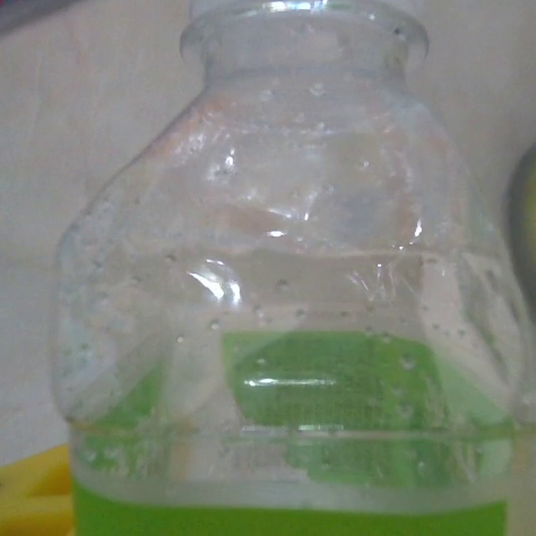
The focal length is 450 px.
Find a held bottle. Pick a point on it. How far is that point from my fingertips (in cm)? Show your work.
Where the fingertips would meet: pixel (302, 434), depth ~ 9.3 cm
Held bottle: pixel (305, 276), depth ~ 24.4 cm
Forward = object depth - fingertip depth = 24.4 - 9.3 = 15.1 cm
Right of the fingertips ~ 0.3 cm
Down from the fingertips ~ -3.0 cm
Distance = sqrt(forward**2 + right**2 + down**2) = sqrt(15.1**2 + 0.3**2 + (-3.0)**2) = 15.4 cm
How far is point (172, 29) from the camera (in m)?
0.266
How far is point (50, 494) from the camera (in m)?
0.061
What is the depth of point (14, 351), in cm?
19.8
